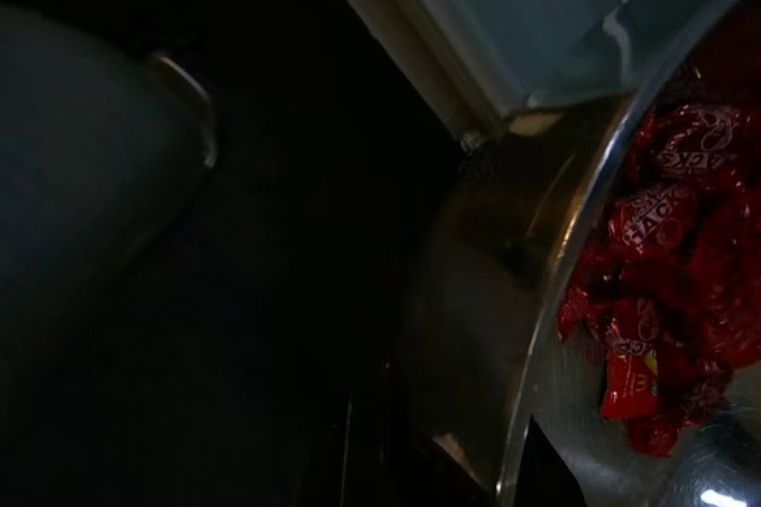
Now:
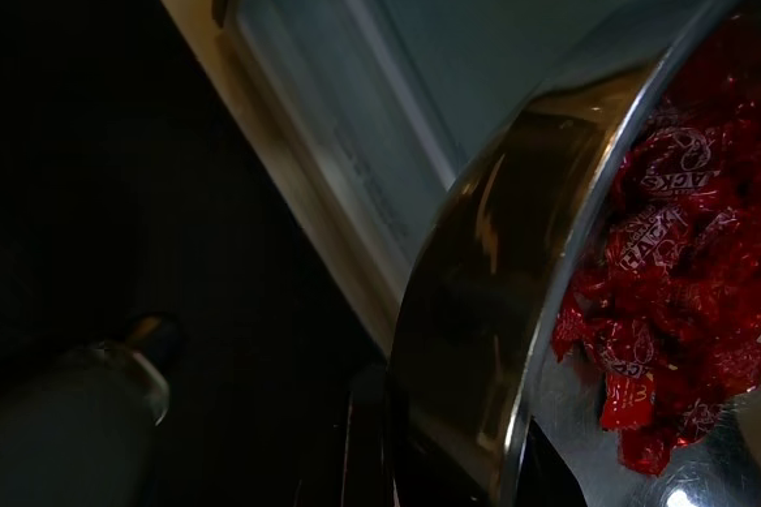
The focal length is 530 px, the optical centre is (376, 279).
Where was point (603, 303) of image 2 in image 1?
moved
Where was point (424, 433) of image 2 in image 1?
on the gripper
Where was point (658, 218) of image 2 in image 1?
moved
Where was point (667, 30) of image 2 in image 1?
on the gripper
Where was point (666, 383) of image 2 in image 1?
moved
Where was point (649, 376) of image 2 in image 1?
moved
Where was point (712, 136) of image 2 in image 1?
moved
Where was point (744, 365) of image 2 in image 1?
moved
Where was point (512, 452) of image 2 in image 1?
on the gripper
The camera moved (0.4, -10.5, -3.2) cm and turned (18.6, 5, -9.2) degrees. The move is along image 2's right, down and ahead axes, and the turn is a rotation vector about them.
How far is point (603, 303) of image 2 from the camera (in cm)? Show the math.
In image 1: it moved, so can't triangulate
Estimated depth ≈ 13.2 cm
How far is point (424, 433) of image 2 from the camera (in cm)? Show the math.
In image 1: it moves with the camera, so can't triangulate
Estimated depth ≈ 7.5 cm
